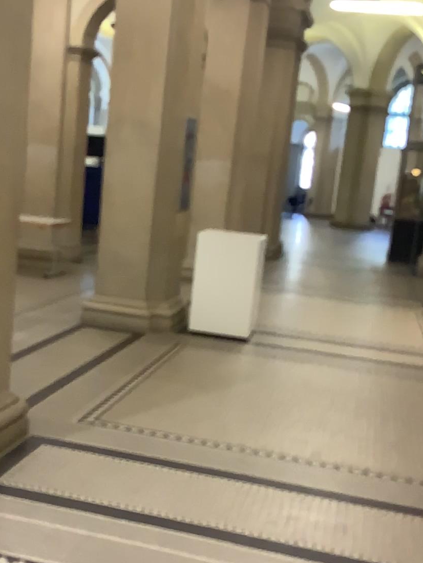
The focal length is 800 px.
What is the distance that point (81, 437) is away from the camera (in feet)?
14.8

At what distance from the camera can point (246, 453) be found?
4562 millimetres

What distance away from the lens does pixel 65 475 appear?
13.1ft

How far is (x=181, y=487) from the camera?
402 centimetres

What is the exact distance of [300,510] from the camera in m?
3.90
